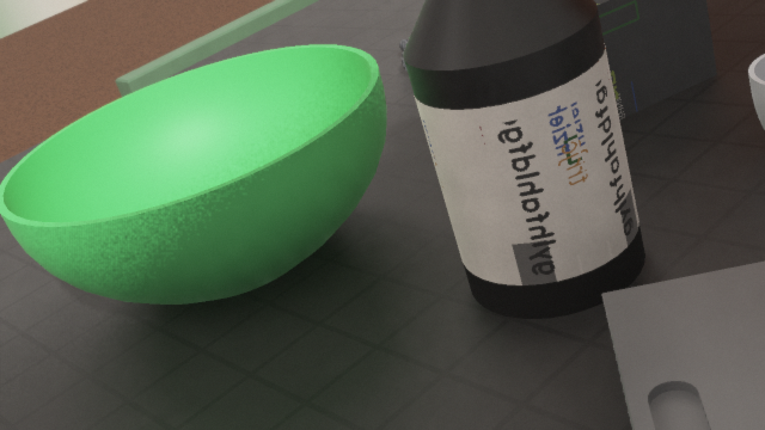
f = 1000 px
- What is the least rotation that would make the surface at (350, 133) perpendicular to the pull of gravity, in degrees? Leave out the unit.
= 88
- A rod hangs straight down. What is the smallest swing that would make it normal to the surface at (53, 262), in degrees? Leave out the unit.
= 78
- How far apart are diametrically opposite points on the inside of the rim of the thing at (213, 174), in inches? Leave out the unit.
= 7
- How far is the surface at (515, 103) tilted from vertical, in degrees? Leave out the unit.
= 1
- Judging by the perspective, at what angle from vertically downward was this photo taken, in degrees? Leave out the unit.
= 64
